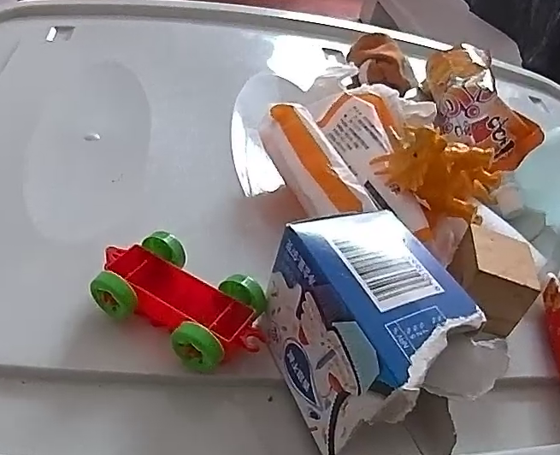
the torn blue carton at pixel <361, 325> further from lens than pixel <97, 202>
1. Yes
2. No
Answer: 2
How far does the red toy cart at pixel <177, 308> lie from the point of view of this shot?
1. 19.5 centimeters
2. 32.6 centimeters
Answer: 1
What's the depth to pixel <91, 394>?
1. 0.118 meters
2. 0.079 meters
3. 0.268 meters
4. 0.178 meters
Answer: 4
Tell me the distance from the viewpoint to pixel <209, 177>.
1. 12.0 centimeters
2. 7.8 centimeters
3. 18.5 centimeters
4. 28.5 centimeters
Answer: 4
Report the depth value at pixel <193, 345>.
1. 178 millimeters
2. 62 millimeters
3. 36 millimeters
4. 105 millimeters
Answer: 1
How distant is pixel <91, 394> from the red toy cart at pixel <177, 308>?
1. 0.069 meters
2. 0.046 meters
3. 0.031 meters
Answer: 2
